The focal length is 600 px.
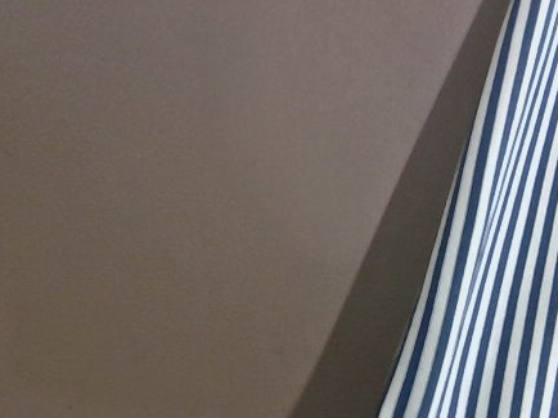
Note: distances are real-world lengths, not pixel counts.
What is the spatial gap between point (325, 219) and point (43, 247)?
0.09 m

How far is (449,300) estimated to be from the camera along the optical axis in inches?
7.33

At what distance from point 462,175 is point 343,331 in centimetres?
6.6

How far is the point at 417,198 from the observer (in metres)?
0.20

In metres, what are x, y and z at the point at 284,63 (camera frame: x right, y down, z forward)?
(0.002, -0.049, 0.206)

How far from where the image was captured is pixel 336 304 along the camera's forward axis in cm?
19.7

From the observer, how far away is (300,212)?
0.20 meters

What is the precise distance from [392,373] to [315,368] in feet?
0.09

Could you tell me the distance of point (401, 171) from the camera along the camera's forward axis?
0.20 meters

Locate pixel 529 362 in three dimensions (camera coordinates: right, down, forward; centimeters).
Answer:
(8.2, 5.0, 18.9)

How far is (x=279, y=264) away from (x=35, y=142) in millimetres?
89

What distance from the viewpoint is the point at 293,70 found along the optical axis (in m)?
0.21

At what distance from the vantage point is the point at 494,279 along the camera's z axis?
19.3 cm

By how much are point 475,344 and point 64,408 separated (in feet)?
0.44

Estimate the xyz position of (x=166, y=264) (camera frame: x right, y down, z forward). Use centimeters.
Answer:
(-3.7, 1.8, 19.9)

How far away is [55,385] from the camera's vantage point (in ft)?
0.64

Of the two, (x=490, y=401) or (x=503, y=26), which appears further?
(x=503, y=26)

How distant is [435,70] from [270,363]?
0.374ft

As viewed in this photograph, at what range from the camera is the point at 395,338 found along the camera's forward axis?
0.20 m
